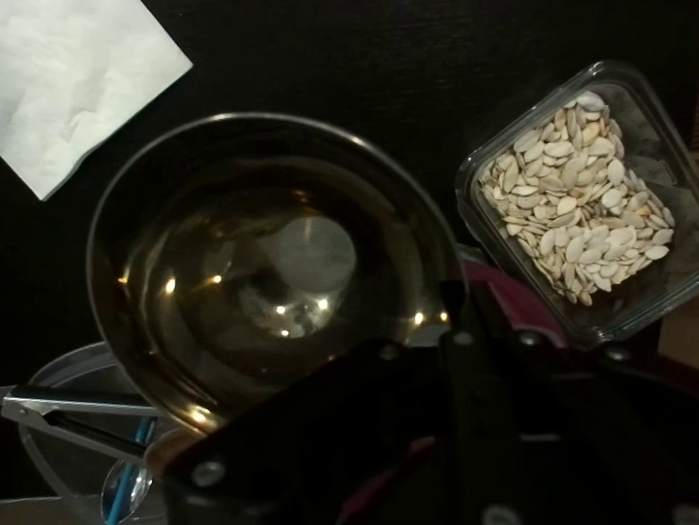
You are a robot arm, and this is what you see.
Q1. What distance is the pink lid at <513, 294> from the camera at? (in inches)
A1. I'd estimate 11.5 inches.

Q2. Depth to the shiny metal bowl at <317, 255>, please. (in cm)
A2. 20.9 centimetres from the camera.

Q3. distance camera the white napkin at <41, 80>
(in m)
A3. Somewhere near 0.404 metres.

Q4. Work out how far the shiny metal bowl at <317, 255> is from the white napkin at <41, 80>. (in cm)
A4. About 31.9 centimetres apart.

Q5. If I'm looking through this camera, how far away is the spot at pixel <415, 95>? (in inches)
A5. Around 15.9 inches.

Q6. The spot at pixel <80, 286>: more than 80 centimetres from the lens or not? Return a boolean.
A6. false

